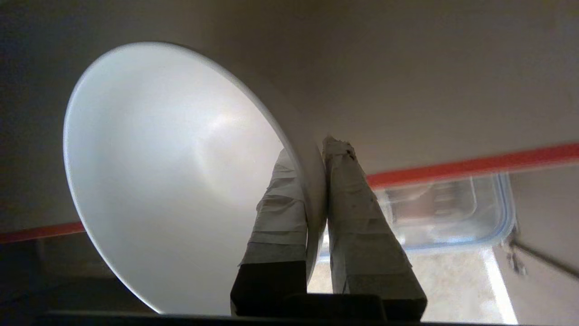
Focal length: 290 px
| estimated depth of the dish @ column 180, row 176 | 17.0 centimetres. |
